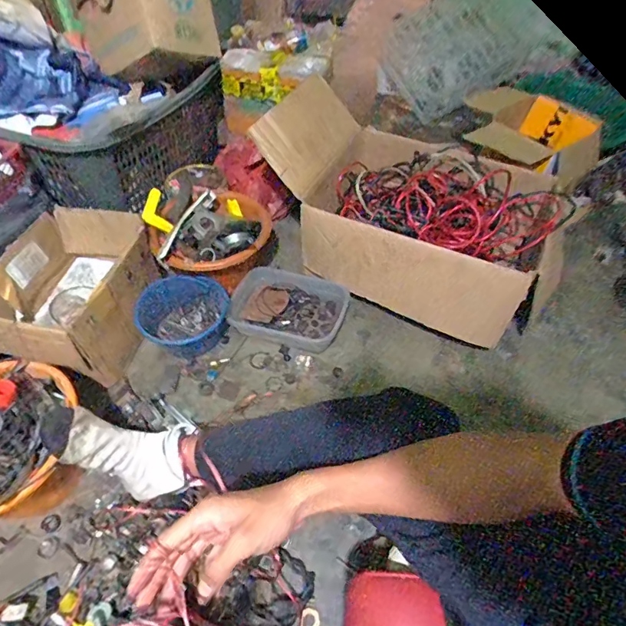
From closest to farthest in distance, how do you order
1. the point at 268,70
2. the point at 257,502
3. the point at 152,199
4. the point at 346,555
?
the point at 257,502, the point at 346,555, the point at 152,199, the point at 268,70

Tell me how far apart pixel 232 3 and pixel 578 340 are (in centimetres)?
125.0

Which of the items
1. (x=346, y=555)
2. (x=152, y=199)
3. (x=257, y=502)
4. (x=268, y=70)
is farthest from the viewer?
(x=268, y=70)

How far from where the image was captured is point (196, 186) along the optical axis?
1.061m

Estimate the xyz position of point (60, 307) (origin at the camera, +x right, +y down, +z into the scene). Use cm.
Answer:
(-51.1, -1.2, 88.7)

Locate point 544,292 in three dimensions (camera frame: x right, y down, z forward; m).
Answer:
(0.475, -0.042, 0.902)

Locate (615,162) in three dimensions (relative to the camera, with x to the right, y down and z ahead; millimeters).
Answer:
(777, -387, 1128)

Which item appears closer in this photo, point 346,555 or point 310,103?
point 346,555

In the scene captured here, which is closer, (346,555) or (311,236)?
(346,555)

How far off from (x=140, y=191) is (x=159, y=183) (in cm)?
5.9

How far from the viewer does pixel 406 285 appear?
94.5 centimetres

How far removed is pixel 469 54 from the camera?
51.26 inches

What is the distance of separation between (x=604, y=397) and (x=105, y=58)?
1.370 m

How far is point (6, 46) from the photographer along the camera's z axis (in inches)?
38.30

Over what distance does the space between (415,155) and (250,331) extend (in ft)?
1.914

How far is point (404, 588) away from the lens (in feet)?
1.676

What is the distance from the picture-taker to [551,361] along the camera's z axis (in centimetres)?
96.1

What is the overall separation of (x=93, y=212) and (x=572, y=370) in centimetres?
106.0

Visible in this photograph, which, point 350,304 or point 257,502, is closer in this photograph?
point 257,502

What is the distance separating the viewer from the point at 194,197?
1.040 meters

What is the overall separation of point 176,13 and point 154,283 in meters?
0.580

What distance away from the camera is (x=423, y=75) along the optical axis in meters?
1.610

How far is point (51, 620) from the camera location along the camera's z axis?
63.8 centimetres
